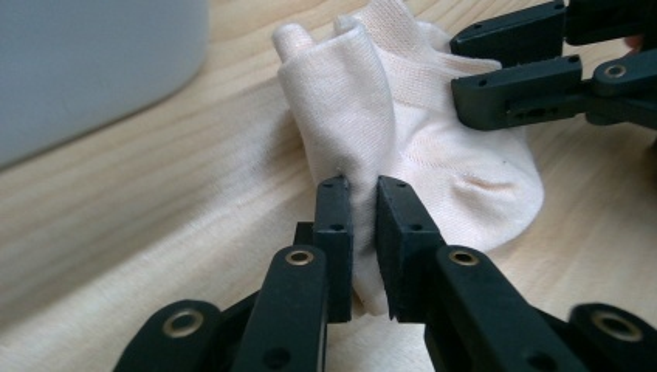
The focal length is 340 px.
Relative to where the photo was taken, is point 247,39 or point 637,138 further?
point 637,138

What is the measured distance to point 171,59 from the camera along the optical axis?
0.345 feet

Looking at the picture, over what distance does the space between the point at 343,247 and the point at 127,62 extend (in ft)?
0.263

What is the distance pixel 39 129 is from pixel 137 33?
0.039 m

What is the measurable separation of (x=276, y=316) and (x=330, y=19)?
14.8cm

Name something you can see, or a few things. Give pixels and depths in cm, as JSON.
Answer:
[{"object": "sock", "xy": [433, 146], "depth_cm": 11.2}]

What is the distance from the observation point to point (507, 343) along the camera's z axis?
4.7cm

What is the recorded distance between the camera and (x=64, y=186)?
100 mm

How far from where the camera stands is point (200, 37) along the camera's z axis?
0.112m

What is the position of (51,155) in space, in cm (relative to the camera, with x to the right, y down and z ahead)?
(-8.5, -0.9, 10.2)

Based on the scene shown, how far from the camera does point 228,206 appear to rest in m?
0.109

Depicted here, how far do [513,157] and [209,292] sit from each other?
0.356ft

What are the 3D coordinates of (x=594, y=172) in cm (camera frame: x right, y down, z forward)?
(12.6, -0.7, 15.8)

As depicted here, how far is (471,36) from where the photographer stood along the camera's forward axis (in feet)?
0.426

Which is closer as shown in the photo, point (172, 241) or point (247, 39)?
point (172, 241)

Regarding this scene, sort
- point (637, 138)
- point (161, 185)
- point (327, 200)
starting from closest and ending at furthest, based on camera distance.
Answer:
1. point (327, 200)
2. point (161, 185)
3. point (637, 138)

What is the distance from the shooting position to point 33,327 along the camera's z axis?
0.275ft

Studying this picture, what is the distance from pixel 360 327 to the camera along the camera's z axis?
103mm
